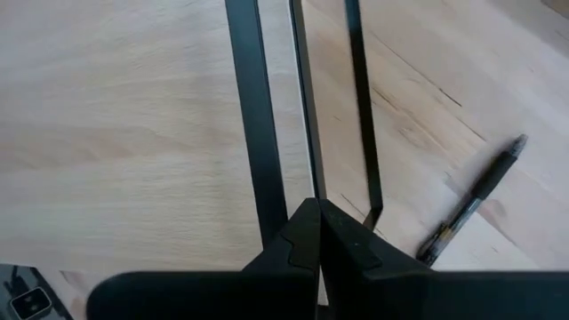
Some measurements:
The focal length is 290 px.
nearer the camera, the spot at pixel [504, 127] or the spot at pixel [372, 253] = The spot at pixel [372, 253].
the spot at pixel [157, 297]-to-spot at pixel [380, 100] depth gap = 21.0 cm.
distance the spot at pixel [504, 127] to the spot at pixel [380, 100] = 9.2 cm.
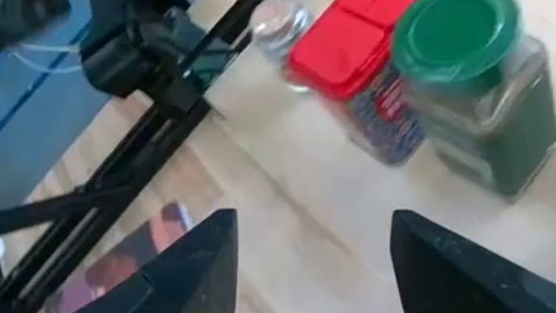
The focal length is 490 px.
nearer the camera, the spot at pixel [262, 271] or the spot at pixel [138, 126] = The spot at pixel [262, 271].
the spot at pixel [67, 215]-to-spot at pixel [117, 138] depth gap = 10.9 cm.
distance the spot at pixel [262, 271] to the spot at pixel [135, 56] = 25.0 cm.
